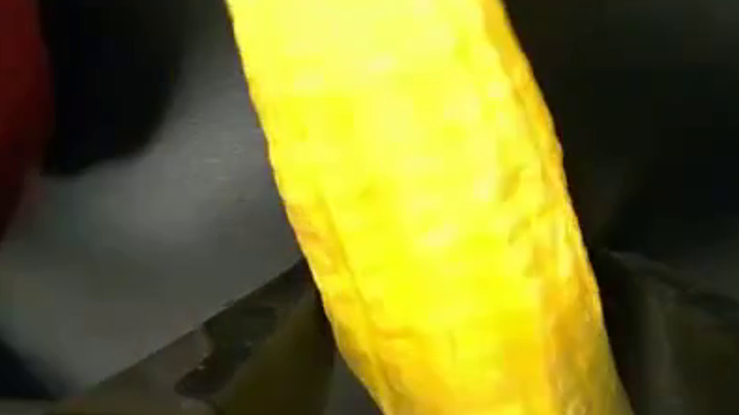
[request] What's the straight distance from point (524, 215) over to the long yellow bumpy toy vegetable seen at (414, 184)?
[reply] About 0.014 m.
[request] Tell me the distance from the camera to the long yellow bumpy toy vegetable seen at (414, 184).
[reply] It's roughly 0.070 m from the lens.
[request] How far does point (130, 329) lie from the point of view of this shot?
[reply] 0.140 m or so.
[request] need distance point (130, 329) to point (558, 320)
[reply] Looks like 0.100 m.
